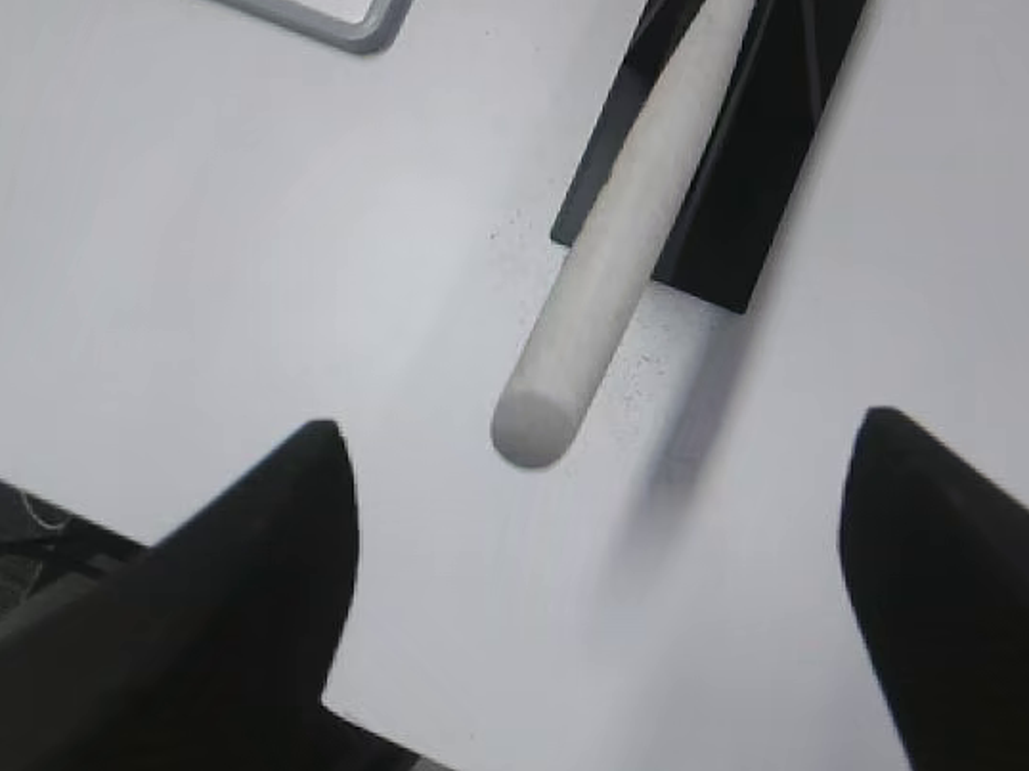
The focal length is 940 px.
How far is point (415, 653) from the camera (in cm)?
33.3
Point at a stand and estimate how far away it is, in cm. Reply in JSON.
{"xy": [792, 119], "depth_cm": 34.9}
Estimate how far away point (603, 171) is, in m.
0.353
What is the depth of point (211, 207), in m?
0.359
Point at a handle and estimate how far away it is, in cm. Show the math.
Location: (628, 234)
Edges: (599, 195), (672, 229)
Size in the image = √((672 − 599)² + (229 − 195)²) = 81 px
Actual size ≈ 1.8 cm
Depth = focal length × actual size / size in the image = 940 × 1.8 / 81 = 20.9 cm
